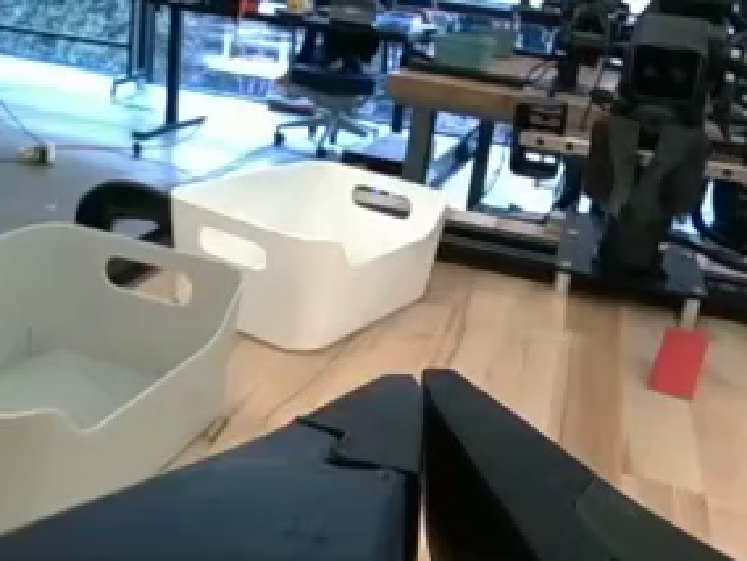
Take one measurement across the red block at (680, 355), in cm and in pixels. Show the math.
Physical size ~ 4.5 cm
Edge pixels: (671, 393), (687, 329)
Size in pixels = sqrt((687 - 671)**2 + (393 - 329)**2) = 66 px
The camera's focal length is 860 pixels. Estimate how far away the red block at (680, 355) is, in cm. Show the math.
Depth = focal length * physical size / size in pixels = 860 * 4.5 / 66 = 58.6 cm
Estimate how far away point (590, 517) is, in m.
0.067
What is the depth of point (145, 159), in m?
3.898
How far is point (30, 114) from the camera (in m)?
4.309
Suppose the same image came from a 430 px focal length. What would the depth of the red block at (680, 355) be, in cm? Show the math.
Depth = focal length * physical size / size in pixels = 430 * 4.5 / 66 = 29.3 cm
